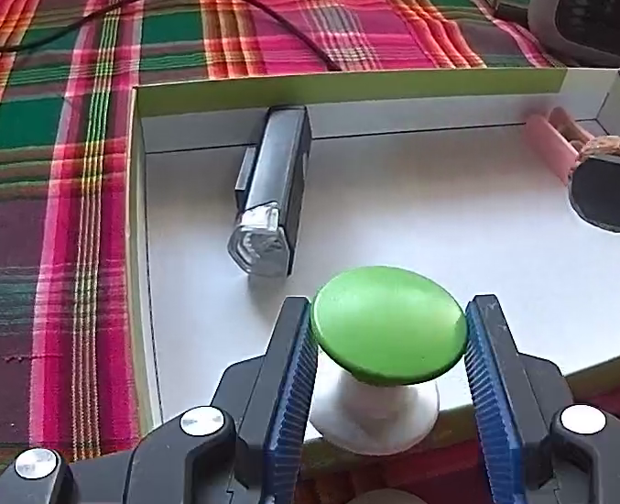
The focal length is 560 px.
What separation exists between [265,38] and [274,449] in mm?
266

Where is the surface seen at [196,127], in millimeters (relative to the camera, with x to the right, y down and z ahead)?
(-48, -50, 226)

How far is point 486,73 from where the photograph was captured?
9.36 inches

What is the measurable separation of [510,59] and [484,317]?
10.26 inches

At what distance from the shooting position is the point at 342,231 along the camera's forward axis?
0.708ft

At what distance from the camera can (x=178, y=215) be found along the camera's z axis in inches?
8.38

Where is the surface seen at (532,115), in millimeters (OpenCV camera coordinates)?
(112, -67, 263)

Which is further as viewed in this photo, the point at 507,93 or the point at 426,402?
the point at 507,93

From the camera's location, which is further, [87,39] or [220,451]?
[87,39]

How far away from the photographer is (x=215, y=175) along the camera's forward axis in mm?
228

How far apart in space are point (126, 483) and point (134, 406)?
9.7cm

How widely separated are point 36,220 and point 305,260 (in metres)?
0.110

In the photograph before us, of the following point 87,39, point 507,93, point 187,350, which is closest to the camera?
point 187,350

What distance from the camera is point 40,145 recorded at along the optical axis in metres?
0.233

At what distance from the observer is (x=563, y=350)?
7.38 inches

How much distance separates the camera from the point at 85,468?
0.079m

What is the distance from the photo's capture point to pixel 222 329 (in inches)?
7.28

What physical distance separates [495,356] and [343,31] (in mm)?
263

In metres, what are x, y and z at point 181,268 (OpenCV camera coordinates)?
(-0.046, 0.006, 0.198)

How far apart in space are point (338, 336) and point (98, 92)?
0.678ft

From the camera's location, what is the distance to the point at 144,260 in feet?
0.627

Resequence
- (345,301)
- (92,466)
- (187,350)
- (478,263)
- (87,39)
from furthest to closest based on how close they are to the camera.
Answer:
(87,39) > (478,263) > (187,350) > (345,301) > (92,466)

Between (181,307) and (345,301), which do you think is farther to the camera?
(181,307)
